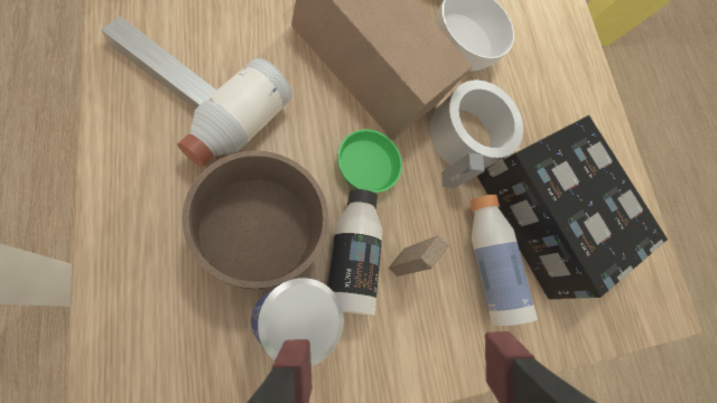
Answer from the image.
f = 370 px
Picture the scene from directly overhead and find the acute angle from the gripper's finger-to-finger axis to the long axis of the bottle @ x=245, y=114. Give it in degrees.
52
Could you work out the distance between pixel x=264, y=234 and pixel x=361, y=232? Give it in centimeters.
9
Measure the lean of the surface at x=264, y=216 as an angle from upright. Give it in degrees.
90
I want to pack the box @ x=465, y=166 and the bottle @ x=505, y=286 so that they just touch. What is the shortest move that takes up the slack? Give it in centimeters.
2
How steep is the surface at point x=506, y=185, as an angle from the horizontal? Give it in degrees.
90
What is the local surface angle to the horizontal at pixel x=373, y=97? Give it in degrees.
90
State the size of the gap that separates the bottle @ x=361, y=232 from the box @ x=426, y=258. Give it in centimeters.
2
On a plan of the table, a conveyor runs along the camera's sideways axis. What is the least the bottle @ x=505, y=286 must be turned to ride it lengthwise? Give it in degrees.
80
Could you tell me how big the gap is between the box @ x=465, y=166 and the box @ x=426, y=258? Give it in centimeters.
9
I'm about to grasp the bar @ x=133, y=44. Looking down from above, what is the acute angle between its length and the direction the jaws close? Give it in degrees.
36
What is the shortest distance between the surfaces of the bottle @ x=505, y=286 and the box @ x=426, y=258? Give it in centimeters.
7
